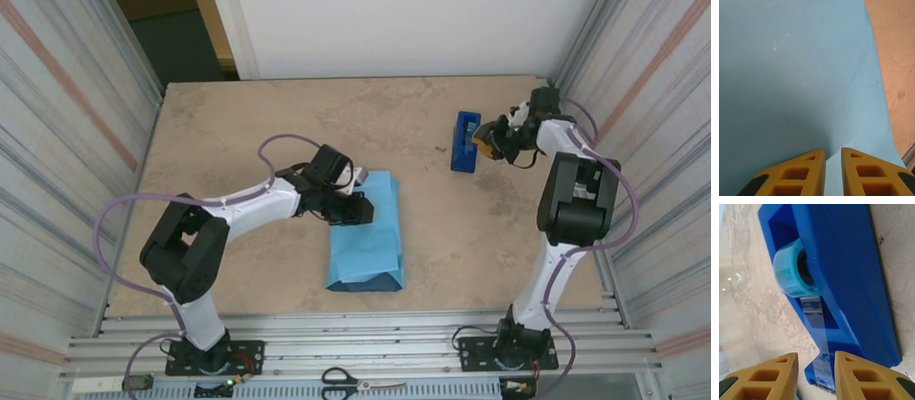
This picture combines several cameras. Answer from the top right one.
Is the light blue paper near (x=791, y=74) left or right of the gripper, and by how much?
left by 0.017 metres
